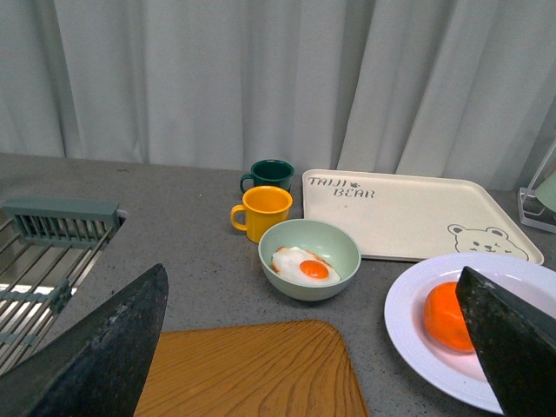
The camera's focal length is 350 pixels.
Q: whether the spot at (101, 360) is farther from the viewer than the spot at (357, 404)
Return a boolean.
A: False
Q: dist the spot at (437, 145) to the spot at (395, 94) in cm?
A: 13.9
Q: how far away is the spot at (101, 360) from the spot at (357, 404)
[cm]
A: 32.6
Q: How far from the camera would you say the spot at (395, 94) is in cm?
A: 65.1
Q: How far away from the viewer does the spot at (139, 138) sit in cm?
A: 74.4
